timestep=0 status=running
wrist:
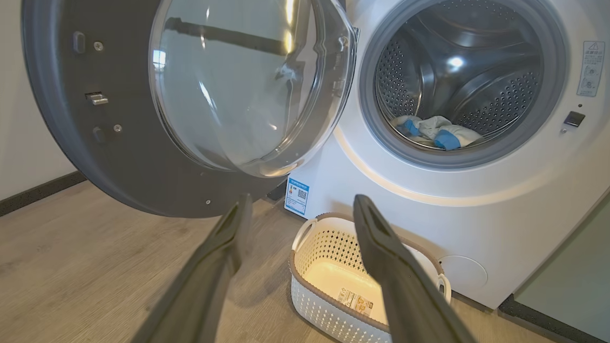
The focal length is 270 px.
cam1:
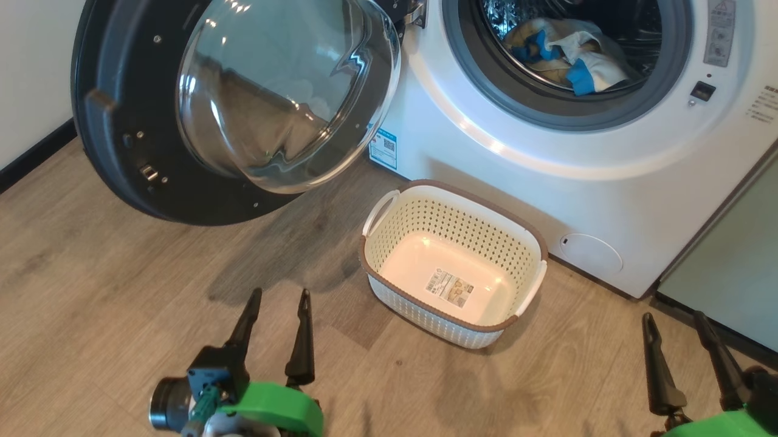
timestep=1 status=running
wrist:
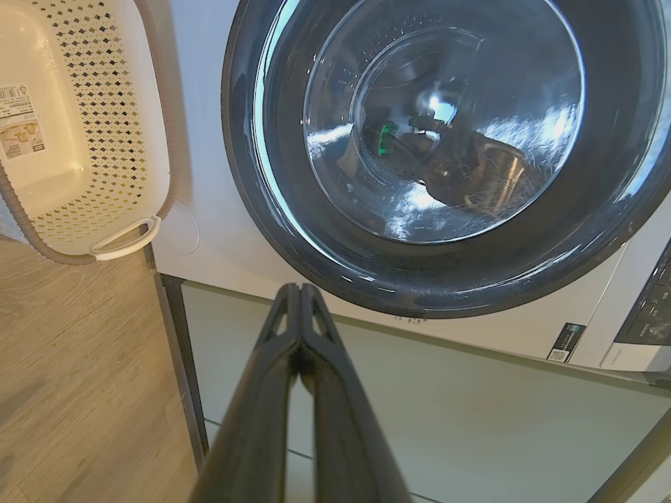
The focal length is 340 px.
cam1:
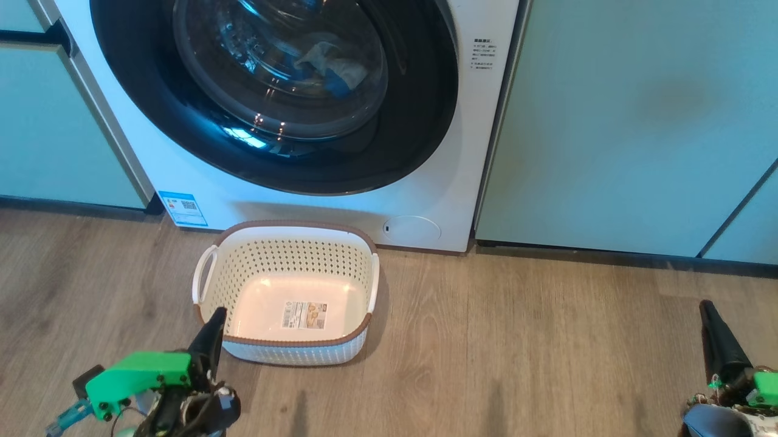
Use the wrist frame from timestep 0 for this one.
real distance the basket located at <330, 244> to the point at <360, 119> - 12.8 inches.
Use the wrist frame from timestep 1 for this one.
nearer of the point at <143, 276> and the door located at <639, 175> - The door located at <639, 175>.
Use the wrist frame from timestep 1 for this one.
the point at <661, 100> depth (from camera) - 13.2 inches.
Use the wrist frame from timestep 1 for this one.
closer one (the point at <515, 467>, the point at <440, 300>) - The point at <440, 300>.
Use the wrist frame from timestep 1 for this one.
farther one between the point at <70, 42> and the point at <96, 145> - The point at <96, 145>.
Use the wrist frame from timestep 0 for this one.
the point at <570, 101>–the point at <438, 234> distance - 13.7 inches.
